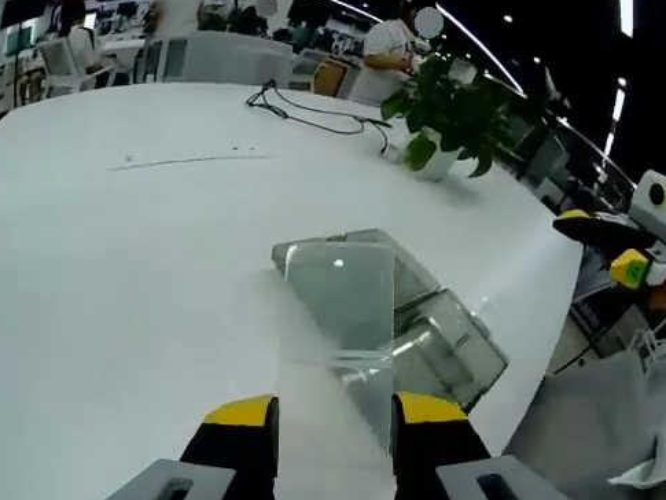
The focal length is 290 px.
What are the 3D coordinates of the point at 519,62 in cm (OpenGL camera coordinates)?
(327.5, 339.2, -351.3)

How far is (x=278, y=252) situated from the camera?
0.915 feet

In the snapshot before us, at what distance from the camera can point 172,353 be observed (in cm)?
19.5

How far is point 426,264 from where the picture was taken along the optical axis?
412mm

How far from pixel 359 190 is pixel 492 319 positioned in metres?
0.314

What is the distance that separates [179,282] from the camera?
24.7 centimetres

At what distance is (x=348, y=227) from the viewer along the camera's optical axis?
41.2 cm

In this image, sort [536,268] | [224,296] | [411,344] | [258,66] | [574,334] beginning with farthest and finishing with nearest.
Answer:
[574,334] → [258,66] → [536,268] → [411,344] → [224,296]

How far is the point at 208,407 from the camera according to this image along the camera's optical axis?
0.175 metres

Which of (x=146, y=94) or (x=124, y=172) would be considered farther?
(x=146, y=94)

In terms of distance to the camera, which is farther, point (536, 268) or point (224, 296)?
point (536, 268)

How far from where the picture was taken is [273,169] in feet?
1.537

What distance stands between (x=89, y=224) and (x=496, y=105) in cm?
80.3

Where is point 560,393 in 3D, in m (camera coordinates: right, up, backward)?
(0.314, -0.189, -0.267)

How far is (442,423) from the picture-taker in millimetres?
76

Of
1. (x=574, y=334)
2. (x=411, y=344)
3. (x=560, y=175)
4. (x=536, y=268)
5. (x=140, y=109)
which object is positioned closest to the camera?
(x=411, y=344)

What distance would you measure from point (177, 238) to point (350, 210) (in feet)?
0.852

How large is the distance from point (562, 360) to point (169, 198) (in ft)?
8.213

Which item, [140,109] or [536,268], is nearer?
[140,109]

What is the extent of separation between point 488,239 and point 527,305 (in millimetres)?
186

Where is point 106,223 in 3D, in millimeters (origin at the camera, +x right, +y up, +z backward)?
(-262, 36, -260)

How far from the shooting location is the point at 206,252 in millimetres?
286

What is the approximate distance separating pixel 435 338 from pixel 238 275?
22.8 centimetres
